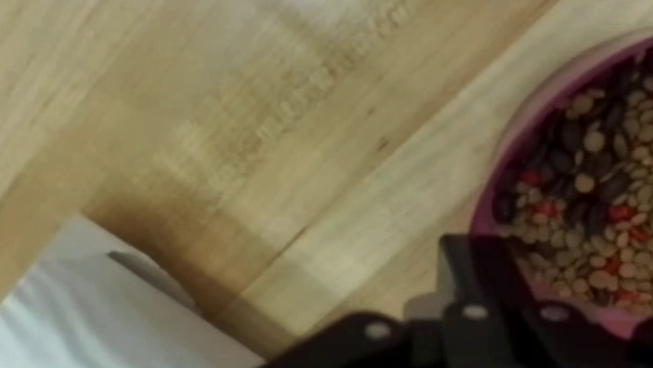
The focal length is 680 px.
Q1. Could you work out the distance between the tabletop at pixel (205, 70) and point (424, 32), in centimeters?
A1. 6.4 cm

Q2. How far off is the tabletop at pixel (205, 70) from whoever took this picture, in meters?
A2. 0.201 m

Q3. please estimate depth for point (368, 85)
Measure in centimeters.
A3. 19.9 cm

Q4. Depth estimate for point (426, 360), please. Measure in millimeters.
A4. 119 mm

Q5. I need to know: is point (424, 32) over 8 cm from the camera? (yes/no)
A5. yes

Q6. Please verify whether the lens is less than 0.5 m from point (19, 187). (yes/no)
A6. yes

